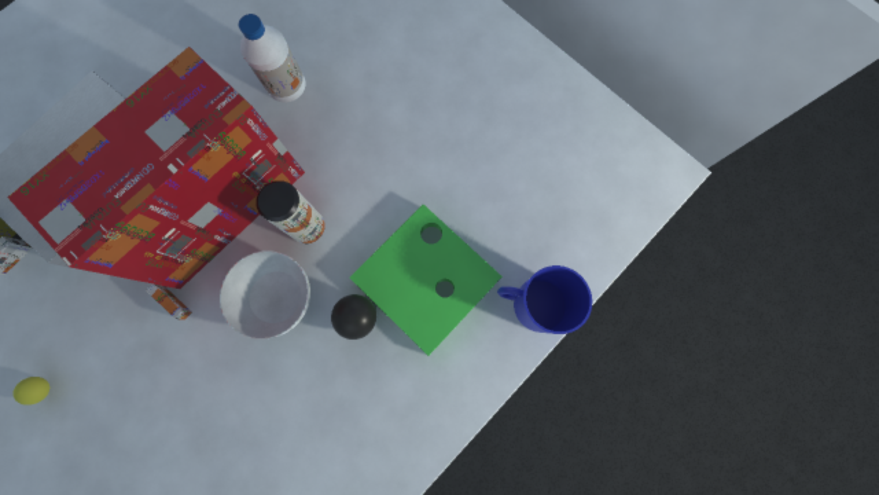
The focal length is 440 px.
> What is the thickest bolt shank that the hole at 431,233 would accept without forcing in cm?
3.2
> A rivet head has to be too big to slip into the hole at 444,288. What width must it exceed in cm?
2.7
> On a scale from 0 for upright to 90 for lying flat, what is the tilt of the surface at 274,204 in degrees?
90
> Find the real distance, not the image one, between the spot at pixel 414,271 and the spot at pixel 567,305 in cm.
22.6
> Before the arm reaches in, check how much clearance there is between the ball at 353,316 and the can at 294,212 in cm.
10.1
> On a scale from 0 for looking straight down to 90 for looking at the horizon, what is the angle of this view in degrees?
12
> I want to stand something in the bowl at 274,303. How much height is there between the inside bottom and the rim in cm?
4.2
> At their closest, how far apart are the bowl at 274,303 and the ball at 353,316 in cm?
3.4
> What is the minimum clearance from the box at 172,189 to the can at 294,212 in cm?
4.1
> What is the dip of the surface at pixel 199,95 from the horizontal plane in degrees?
0
